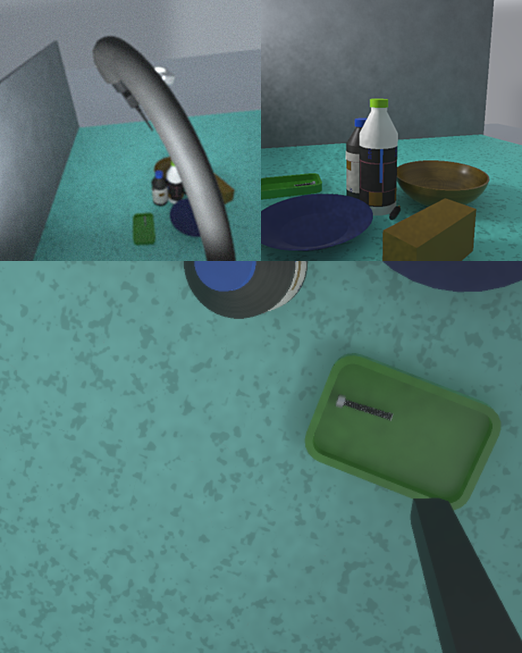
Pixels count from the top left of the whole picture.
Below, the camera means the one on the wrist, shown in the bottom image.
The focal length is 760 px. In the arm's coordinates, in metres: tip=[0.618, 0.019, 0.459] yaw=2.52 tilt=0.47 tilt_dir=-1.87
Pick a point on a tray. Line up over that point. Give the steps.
Tray: pixel (417, 438)
Going straight down, the gripper lands at: (322, 335)
Error right in the picture ≈ 0.068 m
Error up in the picture ≈ -0.073 m
Picture right, in the arm's axes = (cos(yaw), sin(yaw)) = (cos(2.52), sin(2.52)) = (-0.813, 0.582)
Picture up, in the arm's axes = (-sin(yaw), cos(yaw)) = (-0.582, -0.813)
Move = error right × picture right + error up × picture up = 0.068 × (-0.813, 0.582) + (-0.073) × (-0.582, -0.813) = (-0.013, 0.099) m
Target = tip + move = (0.618, 0.019) + (-0.013, 0.099) = (0.605, 0.118) m
Length of the move = √((-0.013)² + 0.099²) = 0.100 m
Lined up already (within 0.02 m)? 0.100 ≥ 0.02, so no
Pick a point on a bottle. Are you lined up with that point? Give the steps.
Bottle: pixel (244, 261)
Going straight down, the gripper lands at: (322, 335)
Error right in the picture ≈ -0.031 m
Error up in the picture ≈ 0.049 m
Picture right, in the arm's axes = (cos(yaw), sin(yaw)) = (cos(2.52), sin(2.52)) = (-0.813, 0.582)
Picture up, in the arm's axes = (-sin(yaw), cos(yaw)) = (-0.582, -0.813)
Move = error right × picture right + error up × picture up = -0.031 × (-0.813, 0.582) + 0.049 × (-0.582, -0.813) = (-0.003, -0.058) m
Target = tip + move = (0.618, 0.019) + (-0.003, -0.058) = (0.615, -0.039) m
Length of the move = √((-0.003)² + (-0.058)²) = 0.058 m
Lined up (within 0.02 m)? 0.058 ≥ 0.02, so no
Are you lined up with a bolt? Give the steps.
Bolt: pixel (362, 408)
Going straight down, the gripper lands at: (322, 335)
Error right in the picture ≈ 0.030 m
Error up in the picture ≈ -0.050 m
Picture right, in the arm's axes = (cos(yaw), sin(yaw)) = (cos(2.52), sin(2.52)) = (-0.813, 0.582)
Picture up, in the arm's axes = (-sin(yaw), cos(yaw)) = (-0.582, -0.813)
Move = error right × picture right + error up × picture up = 0.030 × (-0.813, 0.582) + (-0.050) × (-0.582, -0.813) = (0.005, 0.058) m
Target = tip + move = (0.618, 0.019) + (0.005, 0.058) = (0.623, 0.077) m
Length of the move = √(0.005² + 0.058²) = 0.058 m
Lined up (within 0.02 m)? 0.058 ≥ 0.02, so no
